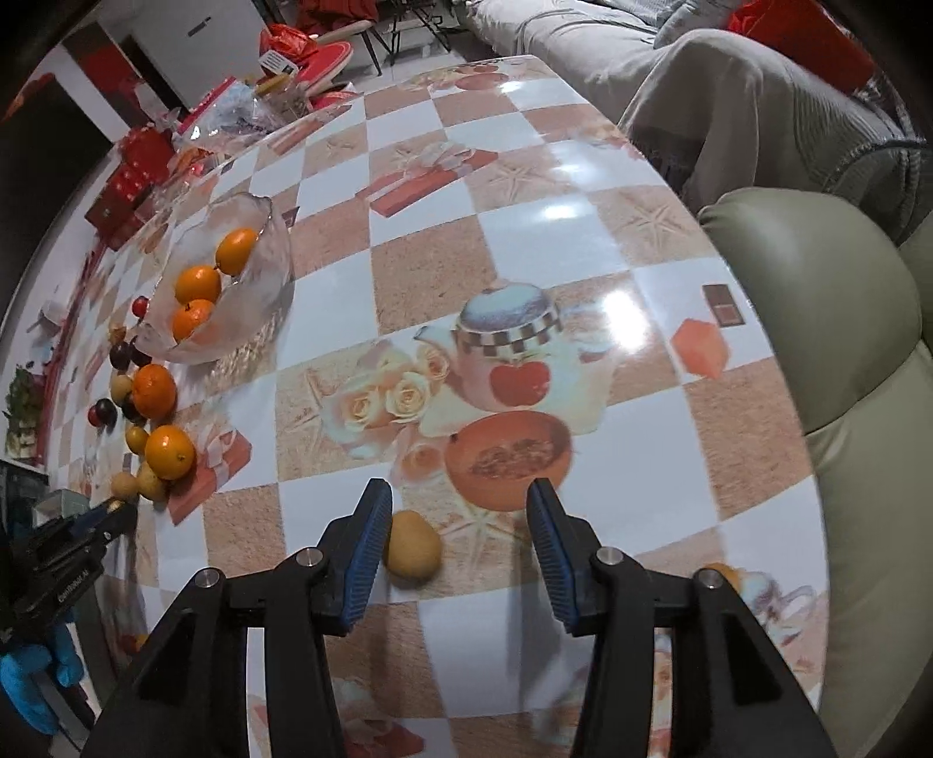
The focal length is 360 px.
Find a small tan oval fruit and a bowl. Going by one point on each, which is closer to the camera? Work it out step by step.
Small tan oval fruit: at (413, 556), depth: about 12.4 cm
Bowl: at (497, 453), depth: about 14.9 cm
Depths: 12.4 < 14.9
Closer to the camera: small tan oval fruit
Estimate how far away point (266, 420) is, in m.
0.18
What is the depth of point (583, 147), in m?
0.20
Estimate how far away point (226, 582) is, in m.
0.07
